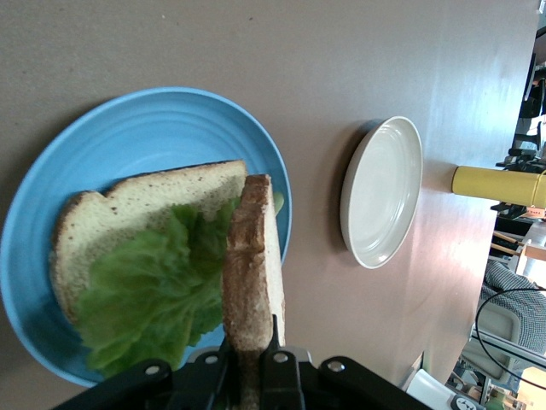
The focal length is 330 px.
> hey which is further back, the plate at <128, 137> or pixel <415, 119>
Pixel <415, 119> is the more distant one.
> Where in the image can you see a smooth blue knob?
I can't answer that: there isn't a smooth blue knob in the photo.
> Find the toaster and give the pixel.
The camera can't see the toaster from here.
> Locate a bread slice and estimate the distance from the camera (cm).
<146, 201>, 21 cm
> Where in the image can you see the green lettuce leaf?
<153, 290>
